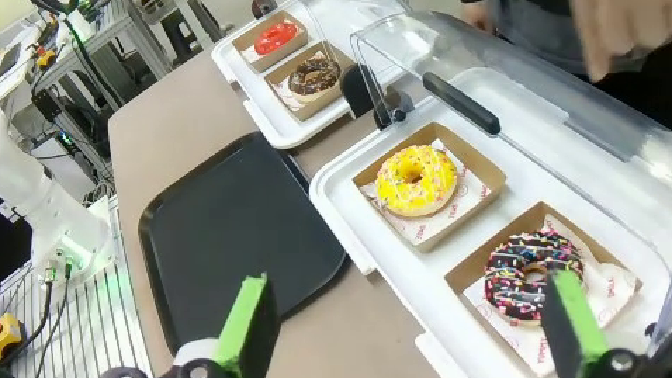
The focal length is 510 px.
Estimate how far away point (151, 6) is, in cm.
250.2
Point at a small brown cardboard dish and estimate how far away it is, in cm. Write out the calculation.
Position in the image: (471, 159)
Opposite edges: (384, 220), (474, 147)
Span in pixels = √((474 − 384)² + (220 − 147)²) = 116 px
Physical span ≈ 13.2 cm
Depth = focal length × physical span / span in pixels = 510 × 13.2 / 116 = 58.0 cm
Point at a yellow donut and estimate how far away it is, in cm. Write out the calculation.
Position in the image: (419, 177)
Opposite edges: (377, 181), (456, 181)
Span in pixels = 456 − 377 = 79 px
Physical span ≈ 9.1 cm
Depth = focal length × physical span / span in pixels = 510 × 9.1 / 79 = 58.7 cm
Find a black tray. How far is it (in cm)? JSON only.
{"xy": [241, 217], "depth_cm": 67.3}
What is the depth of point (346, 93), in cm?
71.3
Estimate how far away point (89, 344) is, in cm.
76.2
